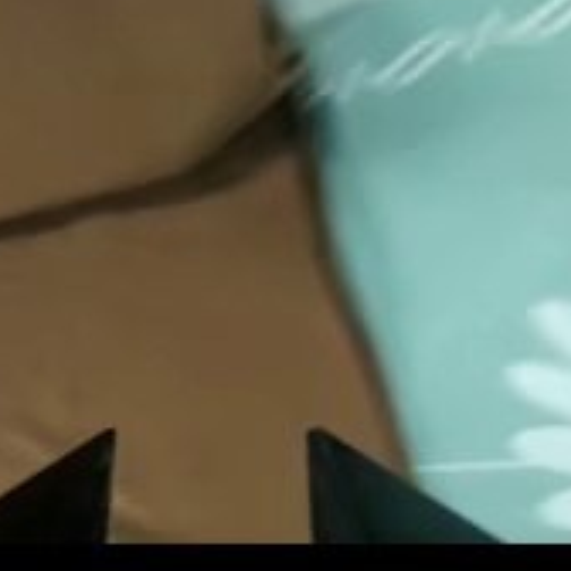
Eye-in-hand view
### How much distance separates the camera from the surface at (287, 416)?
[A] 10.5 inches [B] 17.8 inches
A

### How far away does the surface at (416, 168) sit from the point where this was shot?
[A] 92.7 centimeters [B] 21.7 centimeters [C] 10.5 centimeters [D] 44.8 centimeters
B

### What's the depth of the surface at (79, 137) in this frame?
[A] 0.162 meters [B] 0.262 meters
B

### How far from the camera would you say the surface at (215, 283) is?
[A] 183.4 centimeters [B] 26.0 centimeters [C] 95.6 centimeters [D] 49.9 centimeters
B

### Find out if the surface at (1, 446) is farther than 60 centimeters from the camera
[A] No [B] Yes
A

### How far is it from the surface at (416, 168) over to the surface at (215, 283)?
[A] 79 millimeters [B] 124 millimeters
A

